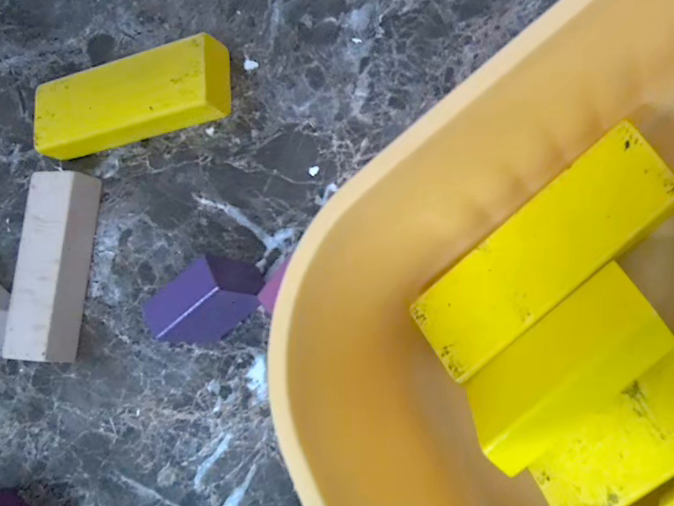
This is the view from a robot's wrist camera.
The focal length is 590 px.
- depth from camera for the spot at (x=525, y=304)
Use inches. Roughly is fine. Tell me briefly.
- The depth of the spot at (x=525, y=304) is 7 in.
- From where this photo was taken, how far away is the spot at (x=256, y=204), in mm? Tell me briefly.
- The camera sees the spot at (x=256, y=204) at a depth of 257 mm.
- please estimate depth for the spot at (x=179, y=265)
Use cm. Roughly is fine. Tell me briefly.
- The spot at (x=179, y=265) lies at roughly 27 cm from the camera.
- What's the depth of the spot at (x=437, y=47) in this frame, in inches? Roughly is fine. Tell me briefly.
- The spot at (x=437, y=47) sits 9 in from the camera.
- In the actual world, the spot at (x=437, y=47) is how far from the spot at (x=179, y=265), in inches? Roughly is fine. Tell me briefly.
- As the crow flies, the spot at (x=437, y=47) to the spot at (x=179, y=265) is 5 in.
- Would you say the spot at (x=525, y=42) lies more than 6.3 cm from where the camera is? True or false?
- true
